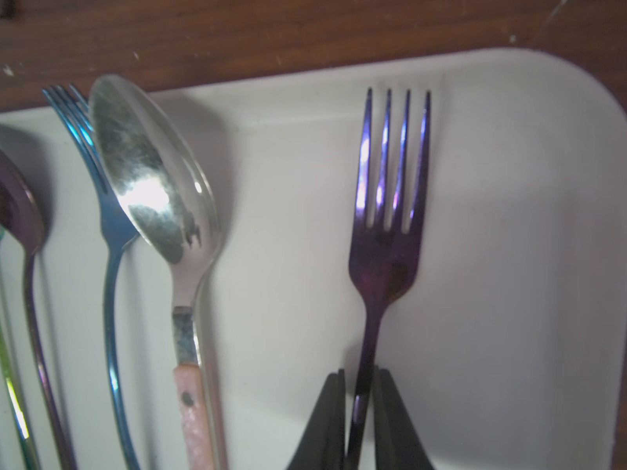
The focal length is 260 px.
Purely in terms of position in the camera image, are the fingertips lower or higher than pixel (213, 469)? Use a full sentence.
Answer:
The fingertips are higher in the camera image.
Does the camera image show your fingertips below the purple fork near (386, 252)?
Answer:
Yes.
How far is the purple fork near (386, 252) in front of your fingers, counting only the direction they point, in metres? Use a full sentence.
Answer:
Measured along the approach axis, the fingertips are short of the purple fork near (386, 252) by 0.014 m.
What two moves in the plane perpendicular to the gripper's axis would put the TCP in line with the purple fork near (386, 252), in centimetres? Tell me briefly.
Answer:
Shift 1.2 cm to the right and 4.4 cm up.
